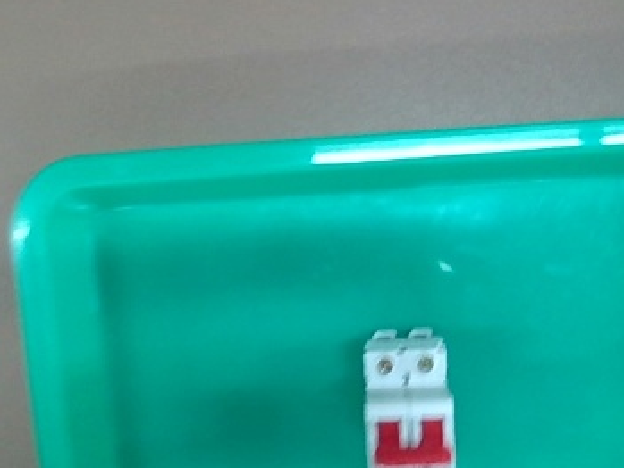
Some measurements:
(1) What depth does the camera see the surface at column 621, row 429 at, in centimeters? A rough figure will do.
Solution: 33
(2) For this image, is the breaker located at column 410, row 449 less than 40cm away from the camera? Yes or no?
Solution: Yes.
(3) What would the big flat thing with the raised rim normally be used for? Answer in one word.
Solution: Carrying
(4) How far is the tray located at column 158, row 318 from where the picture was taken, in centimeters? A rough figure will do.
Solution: 35
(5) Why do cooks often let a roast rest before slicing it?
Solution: Resting helps the meat hold on to its juices when it is cut.
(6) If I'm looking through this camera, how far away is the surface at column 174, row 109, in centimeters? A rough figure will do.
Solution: 34
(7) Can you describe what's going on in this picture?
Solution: A shiny container with rounded corners, coloured green, sits on a plain grey-brown surface. Inside it, near the bottom edge of the photo, is a white device with two screws and a red switch, partly cut off. Bright light reflects off the container's far rim.
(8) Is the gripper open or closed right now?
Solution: The gripper isn't visible.
